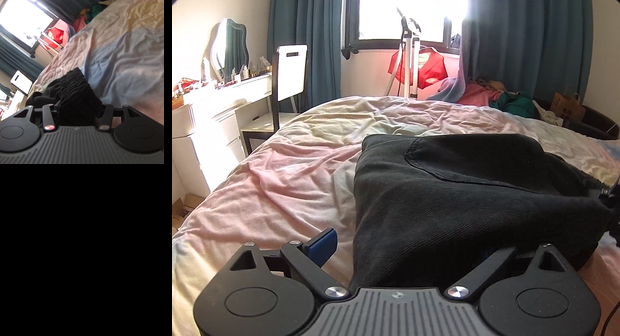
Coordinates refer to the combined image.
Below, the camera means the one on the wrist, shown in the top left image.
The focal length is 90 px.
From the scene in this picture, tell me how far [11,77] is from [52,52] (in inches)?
52.70

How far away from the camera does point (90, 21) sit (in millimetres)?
1017

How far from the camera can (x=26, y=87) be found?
52.52 inches

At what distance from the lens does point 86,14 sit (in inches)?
40.16

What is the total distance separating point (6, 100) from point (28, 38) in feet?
4.25

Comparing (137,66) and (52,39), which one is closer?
(137,66)

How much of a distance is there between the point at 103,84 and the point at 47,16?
1837 mm

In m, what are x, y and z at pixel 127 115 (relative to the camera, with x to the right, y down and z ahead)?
(0.040, 0.030, 0.072)

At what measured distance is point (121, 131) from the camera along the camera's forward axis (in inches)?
2.04

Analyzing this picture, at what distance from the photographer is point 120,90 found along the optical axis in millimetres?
183

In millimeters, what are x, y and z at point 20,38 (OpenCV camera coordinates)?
(-1266, -907, 1495)

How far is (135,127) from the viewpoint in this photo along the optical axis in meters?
0.05

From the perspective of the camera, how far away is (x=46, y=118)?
0.07 metres

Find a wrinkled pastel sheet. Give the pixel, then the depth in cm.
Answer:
[126,56], 21.1 cm

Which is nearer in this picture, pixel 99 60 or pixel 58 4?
pixel 99 60

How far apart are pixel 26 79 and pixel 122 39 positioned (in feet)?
5.16

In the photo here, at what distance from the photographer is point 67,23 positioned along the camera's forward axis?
3.815ft

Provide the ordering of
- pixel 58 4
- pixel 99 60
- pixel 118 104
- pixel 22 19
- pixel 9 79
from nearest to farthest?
pixel 118 104 → pixel 99 60 → pixel 58 4 → pixel 22 19 → pixel 9 79
